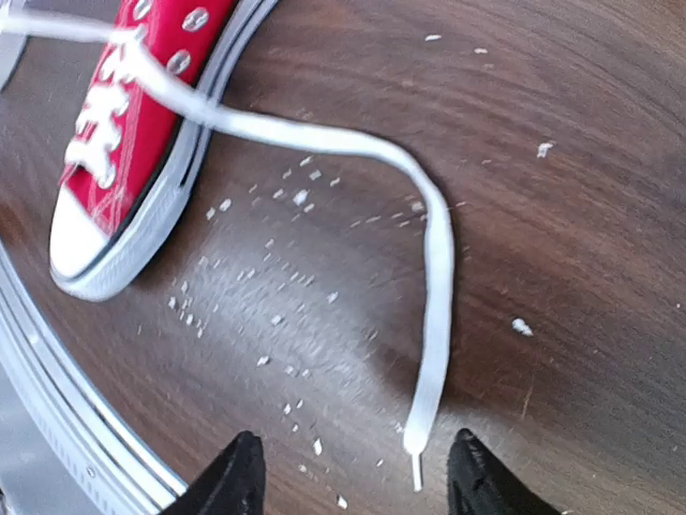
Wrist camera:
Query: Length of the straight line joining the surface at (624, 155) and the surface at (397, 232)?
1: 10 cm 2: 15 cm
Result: 1: 10 cm
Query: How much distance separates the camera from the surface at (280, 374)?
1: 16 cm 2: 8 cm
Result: 1: 16 cm
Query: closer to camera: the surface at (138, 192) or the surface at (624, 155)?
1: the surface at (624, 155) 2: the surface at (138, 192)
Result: 1: the surface at (624, 155)
